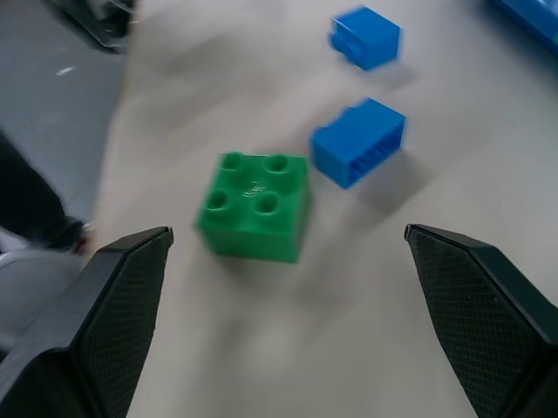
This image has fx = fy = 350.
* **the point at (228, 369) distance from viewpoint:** 10.2cm
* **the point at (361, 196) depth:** 13.3cm
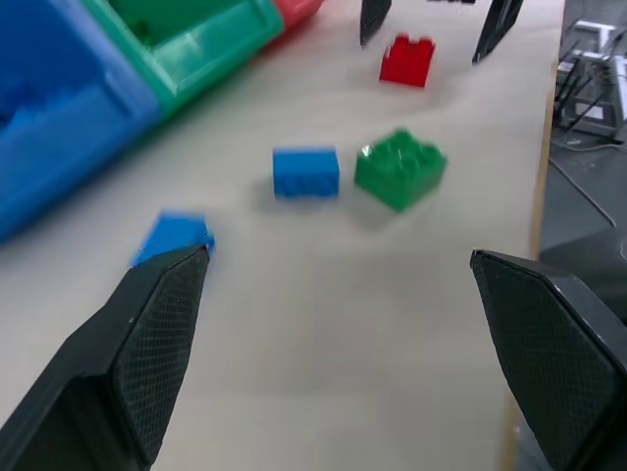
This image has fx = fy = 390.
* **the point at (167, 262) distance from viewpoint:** 8.0cm
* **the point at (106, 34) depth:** 18.9cm
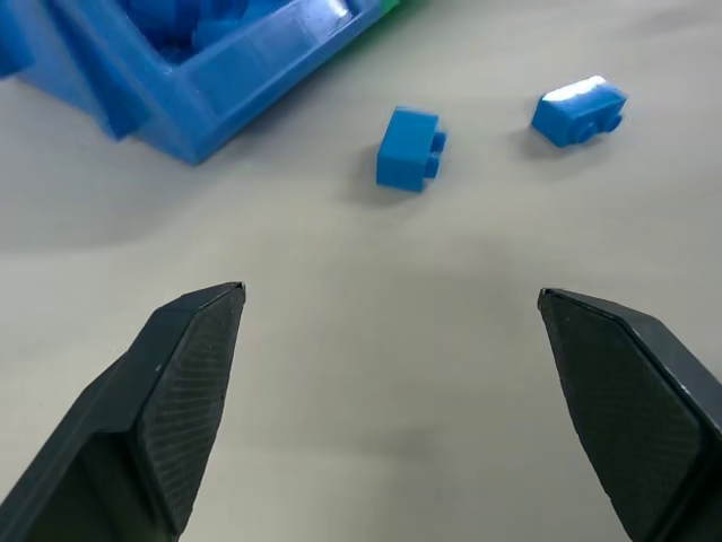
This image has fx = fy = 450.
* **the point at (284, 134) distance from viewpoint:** 19.8cm
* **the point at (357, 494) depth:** 10.4cm
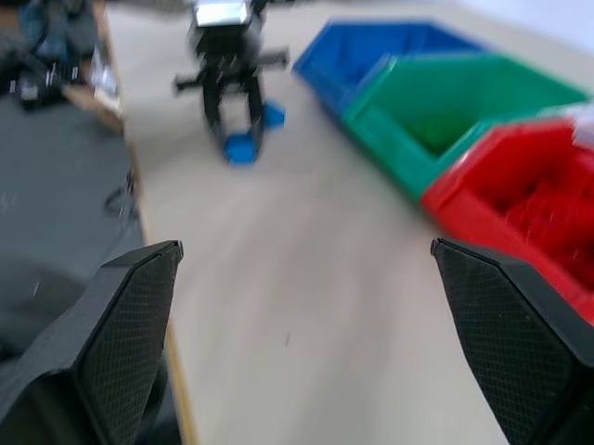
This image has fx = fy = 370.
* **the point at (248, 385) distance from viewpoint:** 17.8cm
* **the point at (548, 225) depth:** 21.4cm
